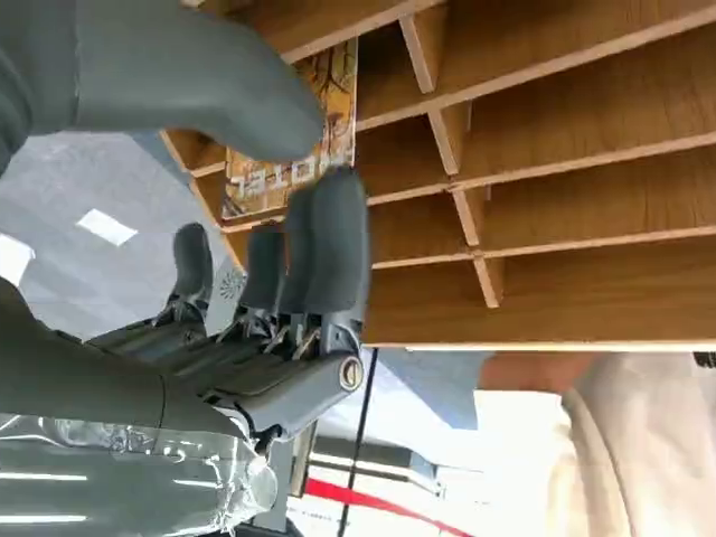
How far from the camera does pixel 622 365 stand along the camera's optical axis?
2.099ft

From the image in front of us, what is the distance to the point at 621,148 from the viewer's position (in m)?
0.132

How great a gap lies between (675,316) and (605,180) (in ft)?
0.157

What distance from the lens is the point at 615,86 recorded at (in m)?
0.144

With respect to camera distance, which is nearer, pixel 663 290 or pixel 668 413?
pixel 663 290

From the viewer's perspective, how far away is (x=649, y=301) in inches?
6.51

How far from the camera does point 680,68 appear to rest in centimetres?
13.8

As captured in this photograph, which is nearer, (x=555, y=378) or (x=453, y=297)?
(x=453, y=297)

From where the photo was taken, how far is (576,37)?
0.123 metres

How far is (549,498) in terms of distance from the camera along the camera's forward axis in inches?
22.28

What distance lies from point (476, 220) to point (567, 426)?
52.0 cm

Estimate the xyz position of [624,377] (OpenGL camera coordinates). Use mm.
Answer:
(331, -137, -632)

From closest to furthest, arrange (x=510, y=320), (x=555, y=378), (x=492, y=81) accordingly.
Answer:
(x=492, y=81)
(x=510, y=320)
(x=555, y=378)

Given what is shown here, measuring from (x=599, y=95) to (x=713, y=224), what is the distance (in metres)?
0.047

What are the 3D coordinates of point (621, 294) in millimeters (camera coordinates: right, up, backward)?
(88, -9, -170)

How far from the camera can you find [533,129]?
148 millimetres

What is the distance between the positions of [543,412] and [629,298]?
0.443 meters
